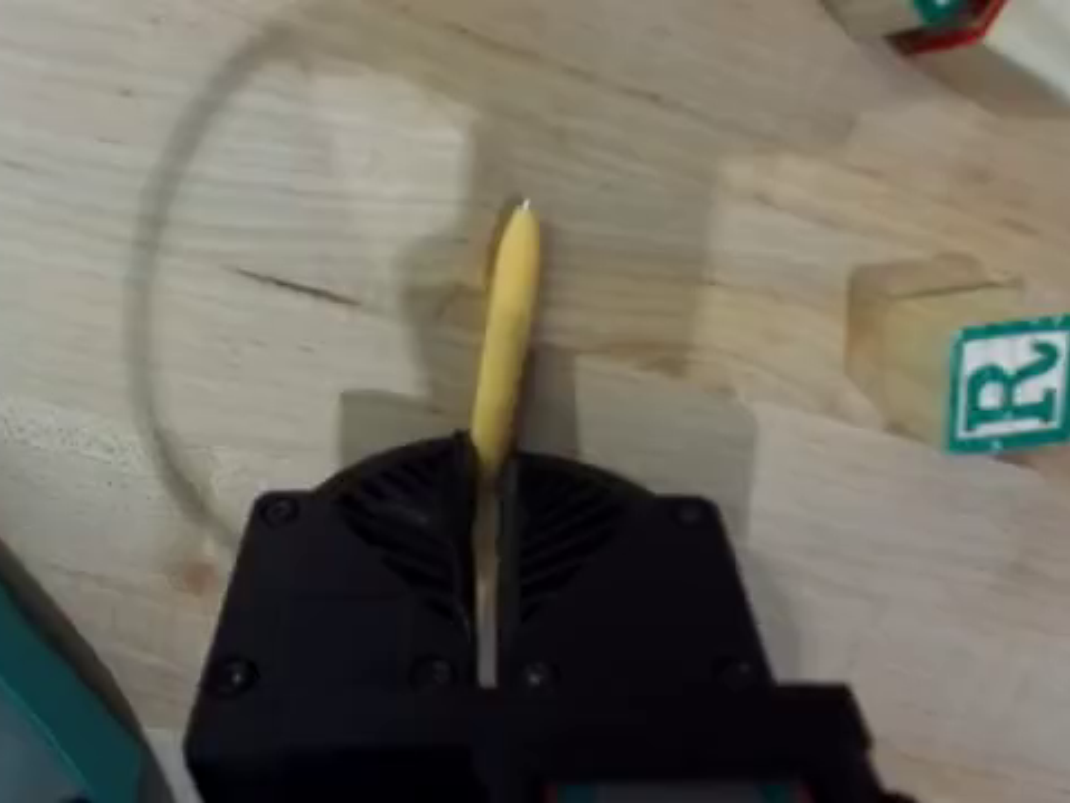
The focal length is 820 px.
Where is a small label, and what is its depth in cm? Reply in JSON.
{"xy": [1019, 358], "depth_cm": 17.5}
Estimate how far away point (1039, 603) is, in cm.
22.9
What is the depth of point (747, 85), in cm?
18.6
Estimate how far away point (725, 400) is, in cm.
20.9
